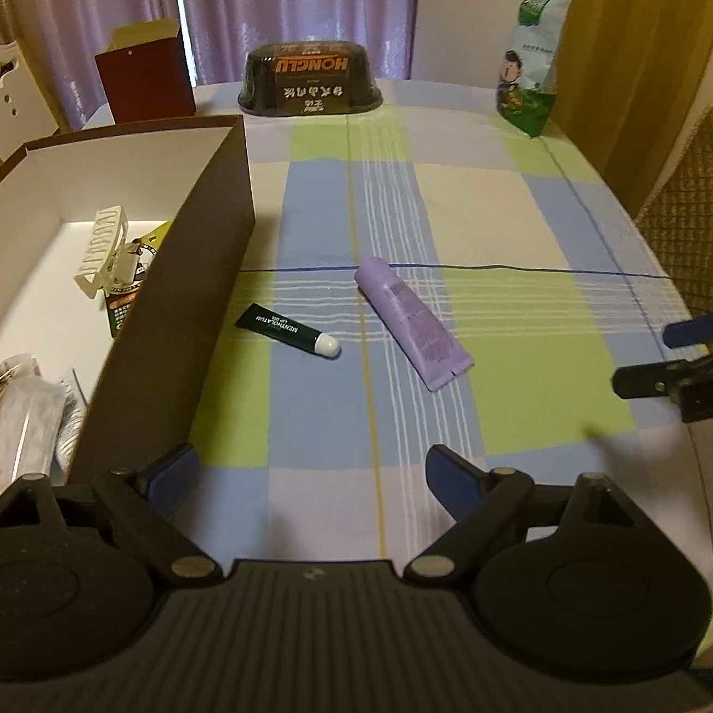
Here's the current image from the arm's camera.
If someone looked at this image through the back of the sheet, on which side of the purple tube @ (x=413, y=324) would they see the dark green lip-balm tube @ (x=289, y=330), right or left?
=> right
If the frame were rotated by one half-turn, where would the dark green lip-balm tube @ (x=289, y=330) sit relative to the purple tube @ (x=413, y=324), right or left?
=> right
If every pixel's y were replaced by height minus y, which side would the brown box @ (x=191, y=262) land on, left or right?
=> left
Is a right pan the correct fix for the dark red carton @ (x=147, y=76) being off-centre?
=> no
